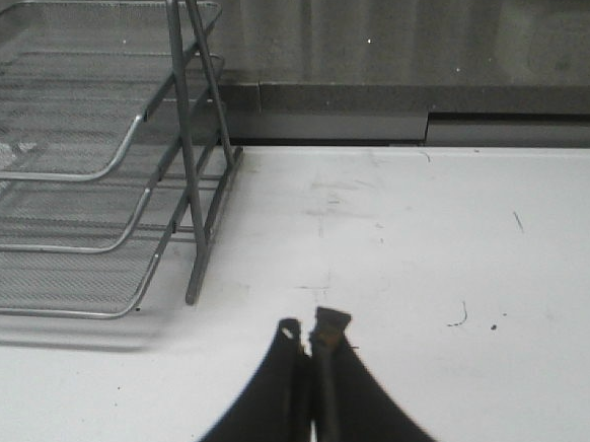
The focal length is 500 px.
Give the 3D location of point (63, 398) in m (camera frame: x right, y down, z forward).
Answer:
(-0.182, 0.140, 0.399)

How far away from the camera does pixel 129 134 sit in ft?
1.223

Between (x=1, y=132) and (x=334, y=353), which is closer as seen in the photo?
(x=334, y=353)

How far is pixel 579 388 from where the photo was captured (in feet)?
1.295

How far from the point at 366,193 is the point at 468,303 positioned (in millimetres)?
194

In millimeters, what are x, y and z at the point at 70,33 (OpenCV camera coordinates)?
(-271, -226, 611)

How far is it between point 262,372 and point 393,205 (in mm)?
516

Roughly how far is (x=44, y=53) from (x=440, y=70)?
48.0cm

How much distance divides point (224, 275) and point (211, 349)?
89 mm

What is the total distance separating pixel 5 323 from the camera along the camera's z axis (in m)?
0.461

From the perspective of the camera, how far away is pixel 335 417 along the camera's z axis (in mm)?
74

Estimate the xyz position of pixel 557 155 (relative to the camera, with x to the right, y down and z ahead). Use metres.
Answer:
(0.346, -0.086, 0.661)

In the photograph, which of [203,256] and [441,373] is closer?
[441,373]

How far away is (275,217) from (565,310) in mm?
306

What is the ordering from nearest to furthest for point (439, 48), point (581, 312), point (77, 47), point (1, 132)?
point (1, 132) → point (581, 312) → point (77, 47) → point (439, 48)

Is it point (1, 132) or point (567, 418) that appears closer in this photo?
point (567, 418)

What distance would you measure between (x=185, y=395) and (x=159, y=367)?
0.123 ft

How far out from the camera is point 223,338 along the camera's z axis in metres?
0.443

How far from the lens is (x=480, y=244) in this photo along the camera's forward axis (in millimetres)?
530

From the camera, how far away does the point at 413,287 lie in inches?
19.07

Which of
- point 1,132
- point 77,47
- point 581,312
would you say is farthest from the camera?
point 77,47

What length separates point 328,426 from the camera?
7.3 cm

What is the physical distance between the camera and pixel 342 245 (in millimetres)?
535
